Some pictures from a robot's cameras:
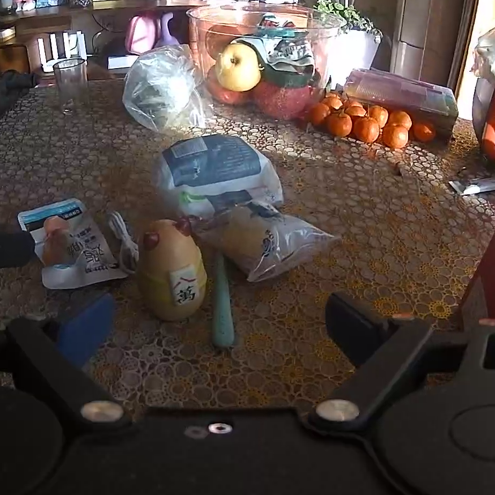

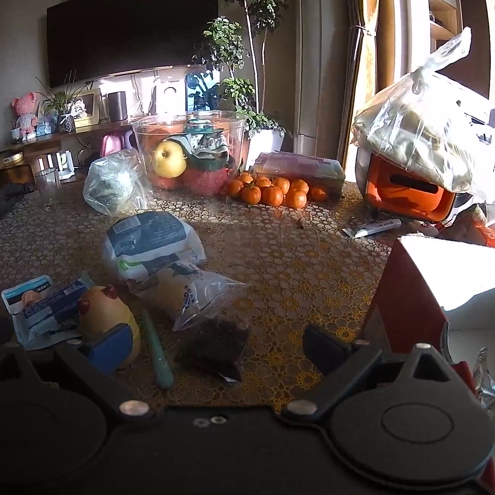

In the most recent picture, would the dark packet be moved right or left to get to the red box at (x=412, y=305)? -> right
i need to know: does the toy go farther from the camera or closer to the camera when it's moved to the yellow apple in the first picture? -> farther
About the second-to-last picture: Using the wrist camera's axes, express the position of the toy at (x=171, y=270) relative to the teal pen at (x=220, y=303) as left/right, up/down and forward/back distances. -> left: 3.1 centimeters, then up: 3.2 centimeters, then back: 4.0 centimeters
